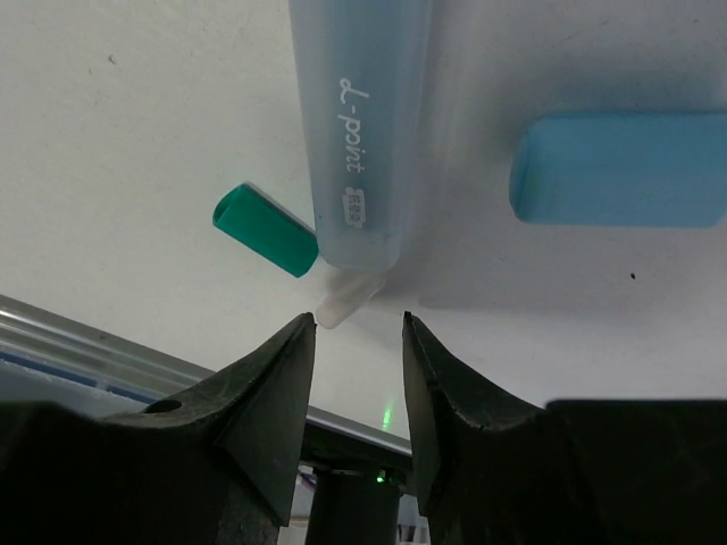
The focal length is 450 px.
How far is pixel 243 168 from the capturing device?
116 mm

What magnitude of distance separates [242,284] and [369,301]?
47mm

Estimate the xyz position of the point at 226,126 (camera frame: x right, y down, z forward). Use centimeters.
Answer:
(-3.5, -3.4, 10.5)

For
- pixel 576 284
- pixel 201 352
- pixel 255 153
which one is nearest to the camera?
pixel 255 153

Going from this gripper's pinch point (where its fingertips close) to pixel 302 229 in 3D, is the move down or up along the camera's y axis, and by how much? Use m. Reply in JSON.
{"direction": "up", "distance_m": 0.030}

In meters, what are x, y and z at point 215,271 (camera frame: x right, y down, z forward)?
(-0.056, 0.001, 0.158)

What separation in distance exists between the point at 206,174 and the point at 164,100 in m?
0.022

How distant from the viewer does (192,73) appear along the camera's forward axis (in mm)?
95

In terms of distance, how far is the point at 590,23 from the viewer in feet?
0.251

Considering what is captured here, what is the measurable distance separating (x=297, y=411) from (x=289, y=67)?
0.085m

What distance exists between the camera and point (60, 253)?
6.39 inches

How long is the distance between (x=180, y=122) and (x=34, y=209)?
7.5cm

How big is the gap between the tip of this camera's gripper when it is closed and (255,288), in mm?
42

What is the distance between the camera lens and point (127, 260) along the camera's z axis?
0.160 m

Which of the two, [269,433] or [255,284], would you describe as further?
[255,284]

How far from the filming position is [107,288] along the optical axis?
17.9 cm

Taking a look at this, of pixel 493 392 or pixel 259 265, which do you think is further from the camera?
pixel 259 265

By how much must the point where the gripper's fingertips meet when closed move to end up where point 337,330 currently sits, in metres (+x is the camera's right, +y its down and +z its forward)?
(-0.009, 0.006, 0.033)

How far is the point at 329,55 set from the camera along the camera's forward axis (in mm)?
78

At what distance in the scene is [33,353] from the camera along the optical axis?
24.6cm

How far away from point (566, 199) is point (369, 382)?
15.5 centimetres

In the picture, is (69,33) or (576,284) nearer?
(69,33)

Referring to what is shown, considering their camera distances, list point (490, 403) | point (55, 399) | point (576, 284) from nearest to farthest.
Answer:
point (490, 403) → point (576, 284) → point (55, 399)

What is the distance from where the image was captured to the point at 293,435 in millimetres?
117

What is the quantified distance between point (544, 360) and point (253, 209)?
129mm

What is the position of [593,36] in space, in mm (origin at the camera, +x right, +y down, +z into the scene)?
(39, -41, 78)

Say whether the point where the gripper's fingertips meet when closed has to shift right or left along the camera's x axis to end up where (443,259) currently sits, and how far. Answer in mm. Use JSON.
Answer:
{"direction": "right", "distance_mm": 27}
